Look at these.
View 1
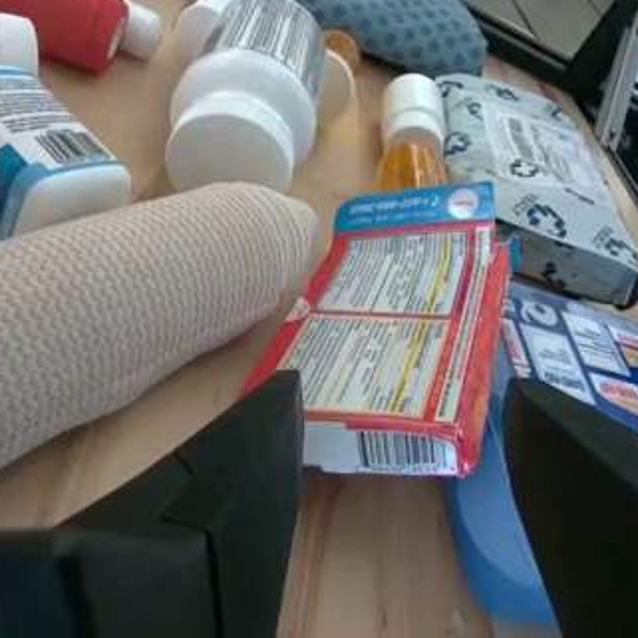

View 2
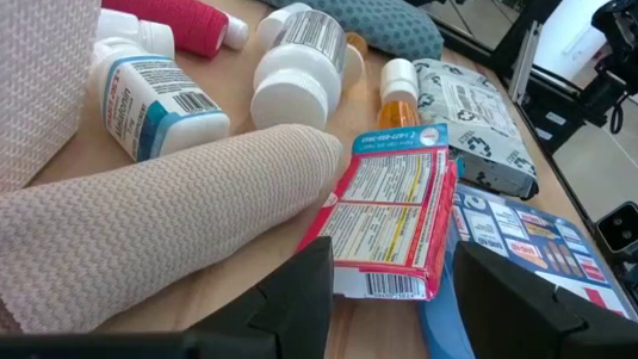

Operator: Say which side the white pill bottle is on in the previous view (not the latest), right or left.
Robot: Left.
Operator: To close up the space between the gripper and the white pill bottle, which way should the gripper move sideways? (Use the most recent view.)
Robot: Left.
